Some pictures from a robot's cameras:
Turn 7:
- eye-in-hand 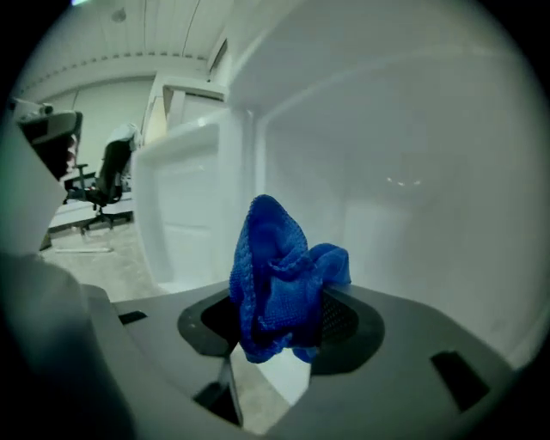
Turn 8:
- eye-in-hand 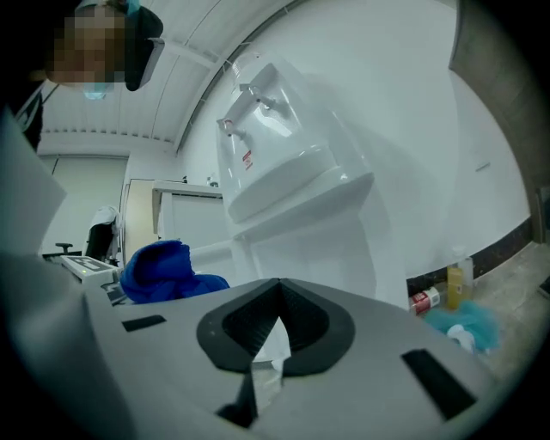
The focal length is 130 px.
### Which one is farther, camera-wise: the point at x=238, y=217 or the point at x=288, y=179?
The point at x=238, y=217.

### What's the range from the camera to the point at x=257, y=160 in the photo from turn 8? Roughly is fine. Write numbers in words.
Two hundred sixty-eight millimetres.

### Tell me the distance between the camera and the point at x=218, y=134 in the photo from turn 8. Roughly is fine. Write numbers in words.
Three hundred forty-seven millimetres.

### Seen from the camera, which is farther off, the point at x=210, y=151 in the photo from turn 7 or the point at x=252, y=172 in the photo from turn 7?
The point at x=210, y=151 in the photo from turn 7.

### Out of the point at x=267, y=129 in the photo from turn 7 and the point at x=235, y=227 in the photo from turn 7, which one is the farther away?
The point at x=235, y=227 in the photo from turn 7.

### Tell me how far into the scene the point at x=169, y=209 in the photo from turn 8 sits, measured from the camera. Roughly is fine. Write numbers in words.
Five hundred seventy-one millimetres.

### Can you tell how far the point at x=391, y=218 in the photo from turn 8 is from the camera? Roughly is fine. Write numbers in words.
One hundred twenty-seven millimetres.

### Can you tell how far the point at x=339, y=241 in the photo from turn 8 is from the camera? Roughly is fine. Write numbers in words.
One hundred seventy-six millimetres.

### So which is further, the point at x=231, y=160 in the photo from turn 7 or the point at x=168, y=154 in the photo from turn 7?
The point at x=168, y=154 in the photo from turn 7.

